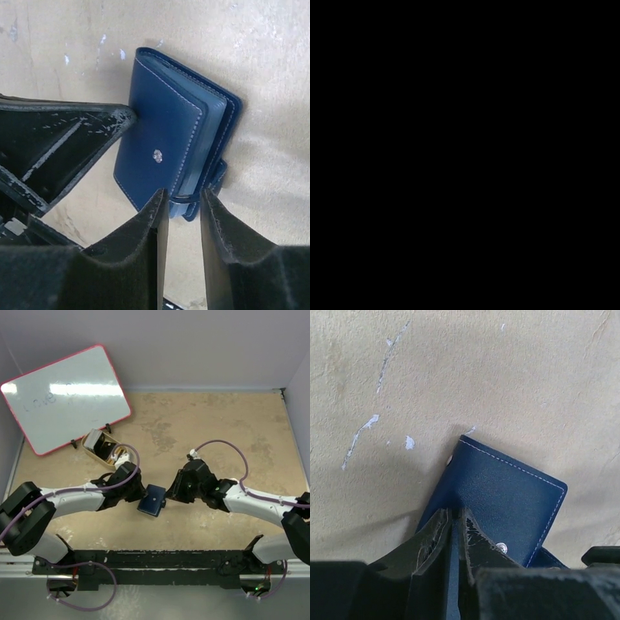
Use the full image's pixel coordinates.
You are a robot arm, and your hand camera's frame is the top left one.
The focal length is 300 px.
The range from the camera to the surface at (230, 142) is 18 centimeters.
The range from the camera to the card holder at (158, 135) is 19 centimeters.
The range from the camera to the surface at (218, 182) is 19 centimeters.
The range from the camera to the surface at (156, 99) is 18 centimeters.
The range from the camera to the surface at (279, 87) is 15 centimeters.
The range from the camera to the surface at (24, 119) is 18 centimeters.
